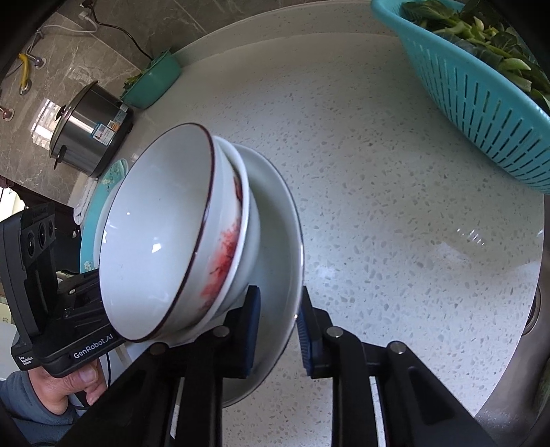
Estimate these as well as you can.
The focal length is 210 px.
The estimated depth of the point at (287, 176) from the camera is 14.0cm.
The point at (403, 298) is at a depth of 9.1cm.
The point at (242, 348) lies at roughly 7.1cm from the camera.
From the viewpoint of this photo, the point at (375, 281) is 10.0cm away.
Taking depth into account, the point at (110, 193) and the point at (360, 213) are 32.0cm apart.
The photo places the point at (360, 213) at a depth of 11.3cm.
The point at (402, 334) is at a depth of 8.6cm.
